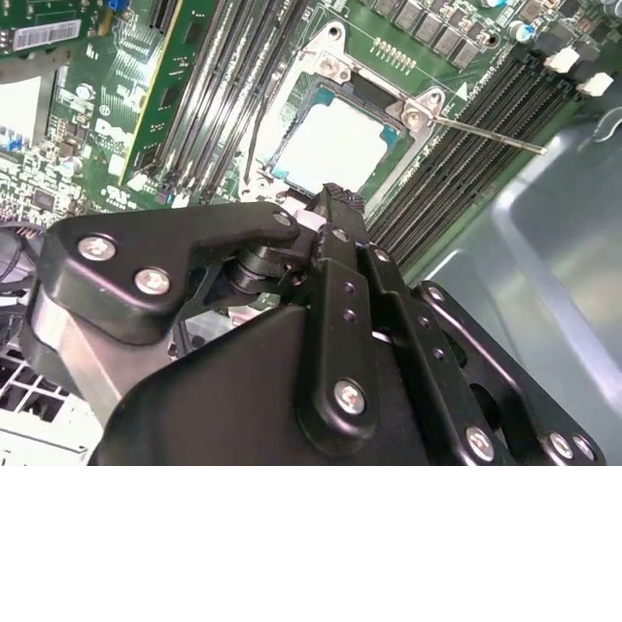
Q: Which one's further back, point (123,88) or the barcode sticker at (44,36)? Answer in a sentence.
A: As for point (123,88) and the barcode sticker at (44,36), the farther away is point (123,88).
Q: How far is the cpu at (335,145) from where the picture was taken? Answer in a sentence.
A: From the lens, the cpu at (335,145) is about 7.5 inches away.
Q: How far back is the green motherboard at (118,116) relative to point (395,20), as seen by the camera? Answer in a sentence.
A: The front-to-back separation from point (395,20) back to the green motherboard at (118,116) is 1.3 inches.
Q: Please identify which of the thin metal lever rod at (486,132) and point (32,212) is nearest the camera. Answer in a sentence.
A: Between the thin metal lever rod at (486,132) and point (32,212), the one more in the foreground is the thin metal lever rod at (486,132).
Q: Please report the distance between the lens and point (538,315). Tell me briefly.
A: Point (538,315) has a depth from the camera of 6.2 inches.
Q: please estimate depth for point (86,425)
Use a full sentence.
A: The distance from the camera to point (86,425) comes out to 8.7 inches.
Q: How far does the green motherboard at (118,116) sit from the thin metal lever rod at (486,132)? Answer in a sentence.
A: The thin metal lever rod at (486,132) and the green motherboard at (118,116) are 7.3 inches apart.
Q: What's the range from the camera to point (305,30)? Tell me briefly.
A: Measured from the camera, point (305,30) is 6.6 inches away.
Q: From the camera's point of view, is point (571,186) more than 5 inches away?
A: yes
